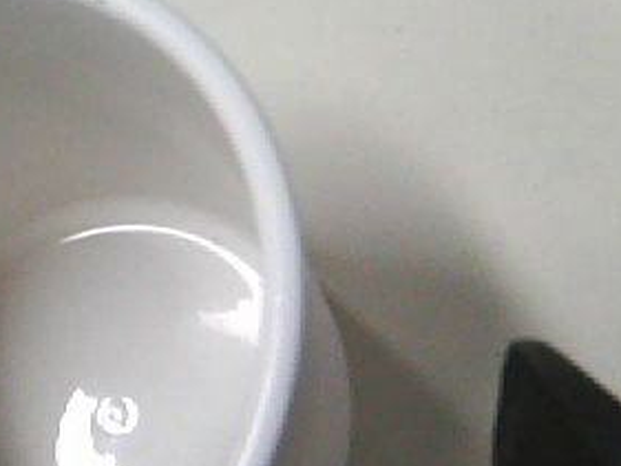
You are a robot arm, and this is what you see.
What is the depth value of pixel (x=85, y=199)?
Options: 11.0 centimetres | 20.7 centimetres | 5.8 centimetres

20.7 centimetres

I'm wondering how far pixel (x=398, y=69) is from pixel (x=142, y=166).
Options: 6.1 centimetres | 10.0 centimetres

6.1 centimetres

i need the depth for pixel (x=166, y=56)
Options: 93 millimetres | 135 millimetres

135 millimetres

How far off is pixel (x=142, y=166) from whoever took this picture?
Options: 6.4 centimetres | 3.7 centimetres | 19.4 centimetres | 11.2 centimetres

19.4 centimetres

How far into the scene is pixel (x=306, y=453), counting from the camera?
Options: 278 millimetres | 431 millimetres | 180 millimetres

180 millimetres

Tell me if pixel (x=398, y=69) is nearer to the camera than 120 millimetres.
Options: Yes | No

No

